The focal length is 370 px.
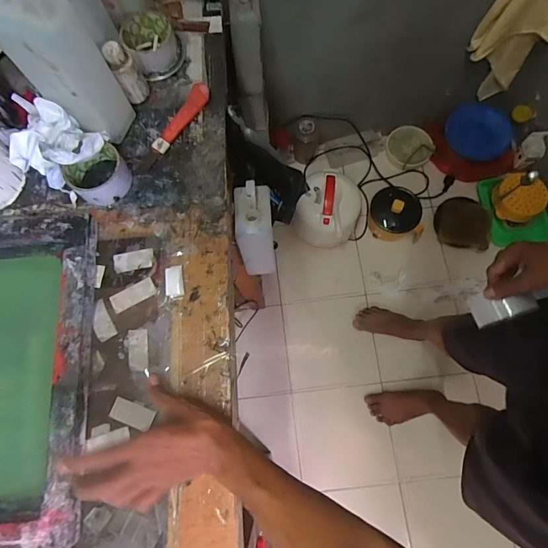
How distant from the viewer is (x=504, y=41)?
1.02 metres

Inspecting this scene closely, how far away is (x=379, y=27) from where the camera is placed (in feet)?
3.65

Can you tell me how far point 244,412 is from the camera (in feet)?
3.94

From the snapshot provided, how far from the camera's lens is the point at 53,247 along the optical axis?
541 mm

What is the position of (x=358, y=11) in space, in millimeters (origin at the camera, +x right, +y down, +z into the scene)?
(238, -743, 1059)

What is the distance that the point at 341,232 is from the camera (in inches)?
46.37

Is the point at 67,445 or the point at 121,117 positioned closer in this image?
the point at 67,445

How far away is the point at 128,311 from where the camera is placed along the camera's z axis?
519 mm

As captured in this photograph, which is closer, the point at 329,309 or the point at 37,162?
the point at 37,162

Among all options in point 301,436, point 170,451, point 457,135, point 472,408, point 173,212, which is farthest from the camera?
point 457,135

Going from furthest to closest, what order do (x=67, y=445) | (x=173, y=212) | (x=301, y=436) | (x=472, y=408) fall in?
1. (x=301, y=436)
2. (x=472, y=408)
3. (x=173, y=212)
4. (x=67, y=445)

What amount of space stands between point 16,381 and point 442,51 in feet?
4.58

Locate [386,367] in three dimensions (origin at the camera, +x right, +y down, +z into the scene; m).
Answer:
(0.372, 0.308, 1.236)

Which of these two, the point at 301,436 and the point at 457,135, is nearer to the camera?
the point at 301,436

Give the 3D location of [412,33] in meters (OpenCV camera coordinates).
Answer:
(0.419, -0.729, 1.134)

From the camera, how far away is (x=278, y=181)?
0.77 meters

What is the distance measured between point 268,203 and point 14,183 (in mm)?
376

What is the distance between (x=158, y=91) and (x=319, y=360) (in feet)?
3.10

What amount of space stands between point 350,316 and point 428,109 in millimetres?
783

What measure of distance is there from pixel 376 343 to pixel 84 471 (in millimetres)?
1041

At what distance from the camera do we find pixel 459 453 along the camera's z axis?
1106 mm

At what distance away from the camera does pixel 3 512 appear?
0.45 meters

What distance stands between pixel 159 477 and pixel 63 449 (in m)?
0.14
